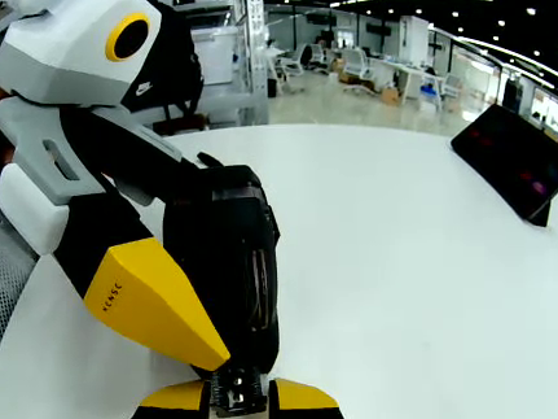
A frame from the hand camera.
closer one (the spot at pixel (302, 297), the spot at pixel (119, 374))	the spot at pixel (119, 374)
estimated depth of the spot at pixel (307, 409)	7.3 cm
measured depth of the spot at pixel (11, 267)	15.1 cm
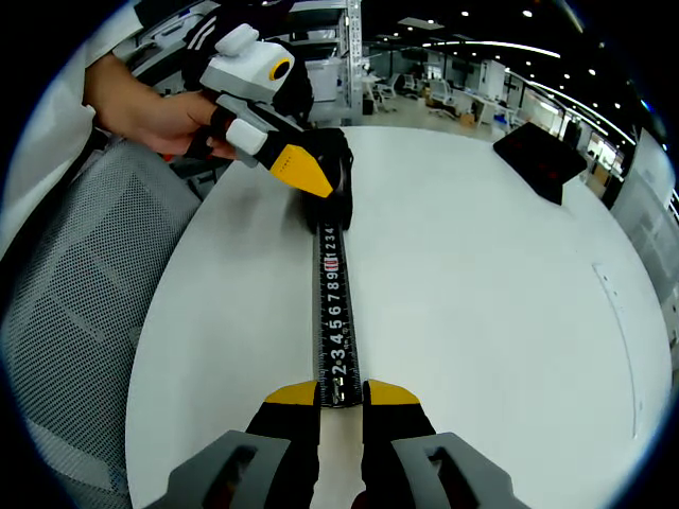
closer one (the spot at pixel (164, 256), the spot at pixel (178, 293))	the spot at pixel (178, 293)
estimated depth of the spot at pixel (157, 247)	20.4 cm
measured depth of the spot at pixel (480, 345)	13.8 cm
